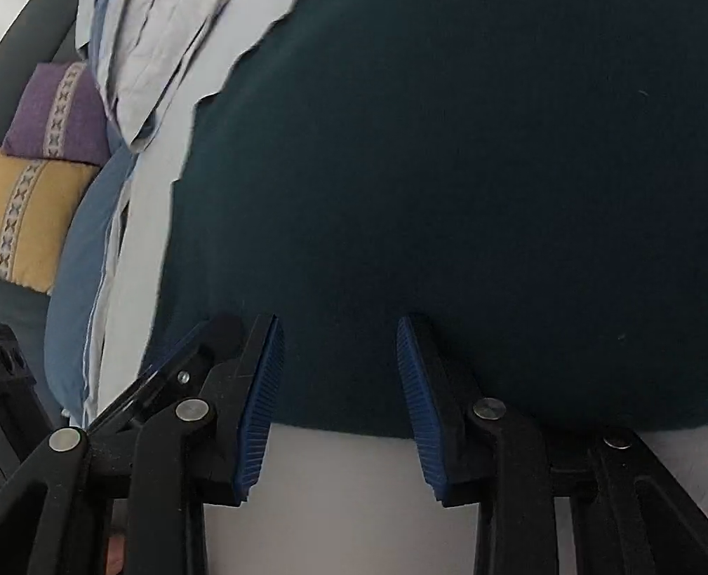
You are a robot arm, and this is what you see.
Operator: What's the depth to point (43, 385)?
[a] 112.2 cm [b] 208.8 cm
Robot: a
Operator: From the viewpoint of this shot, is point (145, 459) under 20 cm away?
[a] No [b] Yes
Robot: b
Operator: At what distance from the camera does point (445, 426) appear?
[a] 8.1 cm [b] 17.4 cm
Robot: a
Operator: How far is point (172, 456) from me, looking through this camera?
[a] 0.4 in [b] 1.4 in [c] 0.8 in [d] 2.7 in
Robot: d
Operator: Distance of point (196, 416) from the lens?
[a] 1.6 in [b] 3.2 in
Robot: b
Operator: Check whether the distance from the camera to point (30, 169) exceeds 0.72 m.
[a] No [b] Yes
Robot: b
